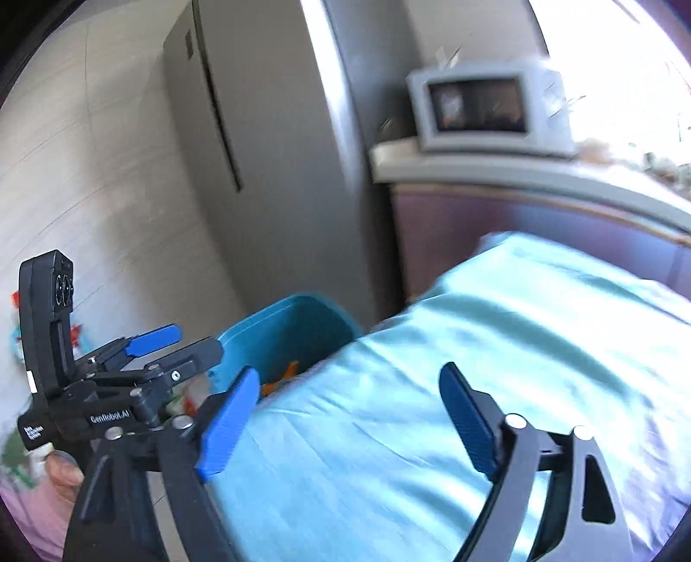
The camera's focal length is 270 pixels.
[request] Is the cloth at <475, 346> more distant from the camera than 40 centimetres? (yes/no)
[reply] No.
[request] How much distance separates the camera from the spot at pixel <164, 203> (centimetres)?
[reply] 97.9
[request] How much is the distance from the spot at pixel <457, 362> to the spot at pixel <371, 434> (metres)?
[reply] 0.085
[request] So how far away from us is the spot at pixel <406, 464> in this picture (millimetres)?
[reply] 137
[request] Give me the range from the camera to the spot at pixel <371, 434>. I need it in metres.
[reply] 0.160
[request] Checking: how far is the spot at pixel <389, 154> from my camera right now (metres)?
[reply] 0.602
